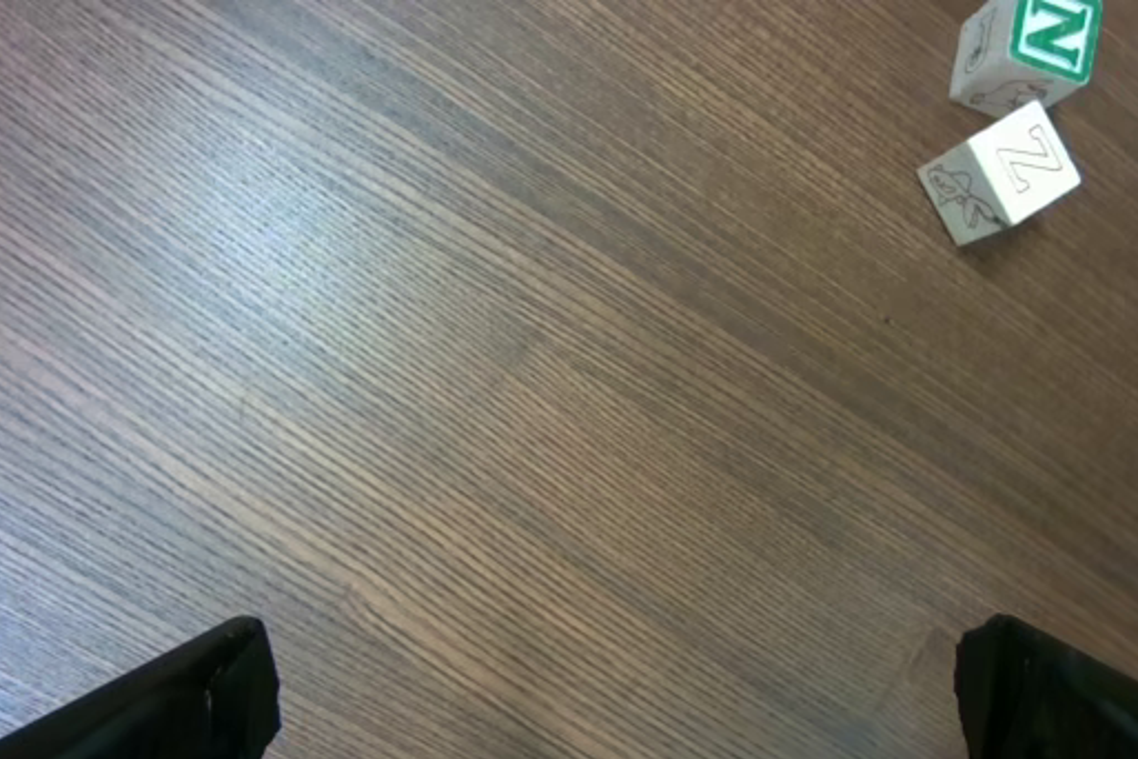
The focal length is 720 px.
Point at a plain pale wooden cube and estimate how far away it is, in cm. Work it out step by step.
Pixel: (1006, 174)
Endpoints: (976, 136), (1024, 218)
Size in pixels = √((1024 - 976)² + (218 - 136)²) = 95 px
True size ≈ 3.0 cm
Depth = focal length × true size / size in pixels = 720 × 3.0 / 95 = 22.7 cm
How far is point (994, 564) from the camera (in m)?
0.251
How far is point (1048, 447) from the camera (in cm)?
25.7
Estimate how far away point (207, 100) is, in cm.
21.2
